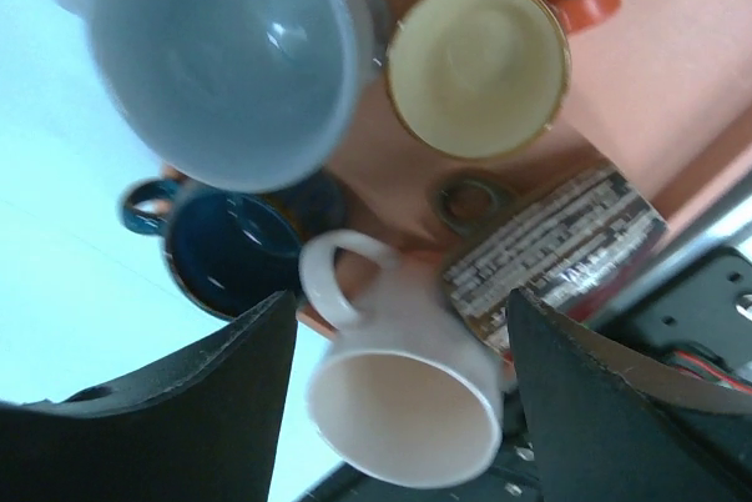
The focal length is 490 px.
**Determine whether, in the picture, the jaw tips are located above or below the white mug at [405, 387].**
The jaw tips appear above the white mug at [405, 387] in the picture.

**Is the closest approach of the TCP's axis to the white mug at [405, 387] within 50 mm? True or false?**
False

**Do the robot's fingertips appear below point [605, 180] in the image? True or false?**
True.

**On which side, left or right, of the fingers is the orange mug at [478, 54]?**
Right, no doubt.

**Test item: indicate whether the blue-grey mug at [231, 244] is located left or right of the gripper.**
I'd say left.

